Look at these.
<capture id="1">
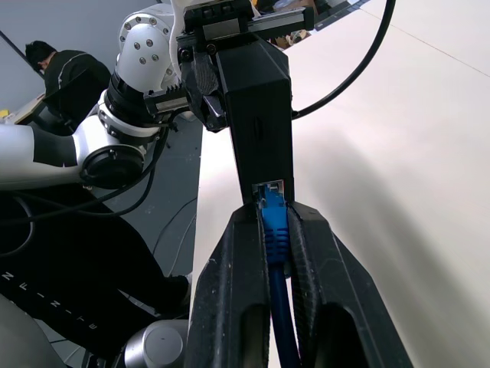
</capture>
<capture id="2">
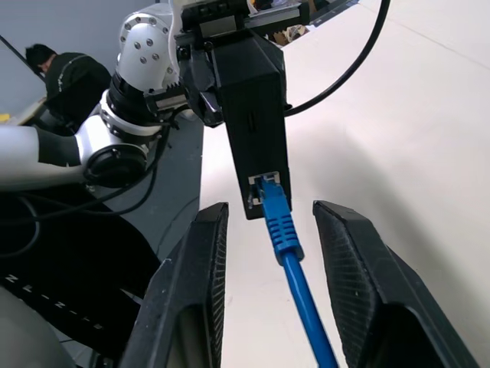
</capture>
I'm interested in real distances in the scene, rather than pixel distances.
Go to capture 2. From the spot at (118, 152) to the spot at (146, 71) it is 89 mm.
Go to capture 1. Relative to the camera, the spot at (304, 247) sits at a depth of 69 mm.
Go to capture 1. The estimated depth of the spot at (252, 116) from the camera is 91 mm.
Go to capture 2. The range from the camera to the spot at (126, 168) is 307 mm.
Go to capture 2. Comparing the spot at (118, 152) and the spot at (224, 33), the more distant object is the spot at (118, 152).
